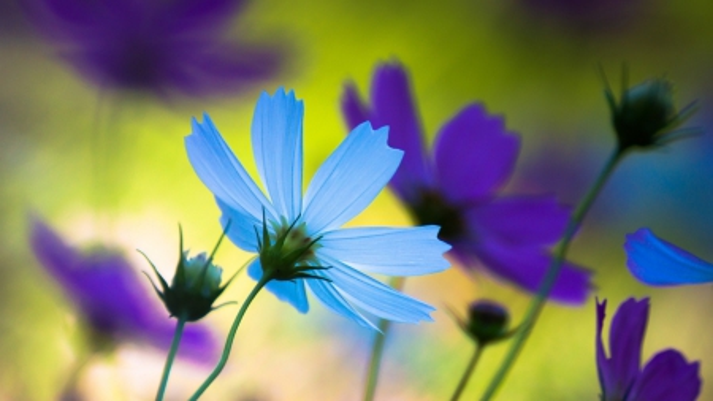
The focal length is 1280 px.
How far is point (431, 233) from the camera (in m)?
0.287
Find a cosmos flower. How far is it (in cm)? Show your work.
Location: (316, 216)
Opposite edges: (205, 118), (430, 317)
Size in the image = √((430 - 205)² + (317 - 118)²) = 300 px
Physical size ≈ 7.0 cm
Distance = focal length × physical size / size in the image = 1280 × 7.0 / 300 = 29.9 cm
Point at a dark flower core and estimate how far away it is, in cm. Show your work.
Location: (289, 252)
Opposite edges: (263, 232), (317, 278)
Size in the image = √((317 - 263)² + (278 - 232)²) = 71 px
Physical size ≈ 1.7 cm
Distance = focal length × physical size / size in the image = 1280 × 1.7 / 71 = 30.6 cm
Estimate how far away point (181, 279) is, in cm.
30.1
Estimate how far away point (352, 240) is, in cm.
30.3
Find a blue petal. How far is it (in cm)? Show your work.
Location: (279, 149)
Opposite edges: (274, 94), (289, 221)
Size in the image = √((289 - 274)² + (221 - 94)²) = 128 px
Physical size ≈ 3.0 cm
Distance = focal length × physical size / size in the image = 1280 × 3.0 / 128 = 30.0 cm
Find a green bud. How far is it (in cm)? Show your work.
Location: (190, 286)
Opposite edges: (173, 316), (227, 227)
Size in the image = √((227 - 173)² + (316 - 227)²) = 104 px
Physical size ≈ 2.4 cm
Distance = focal length × physical size / size in the image = 1280 × 2.4 / 104 = 29.5 cm
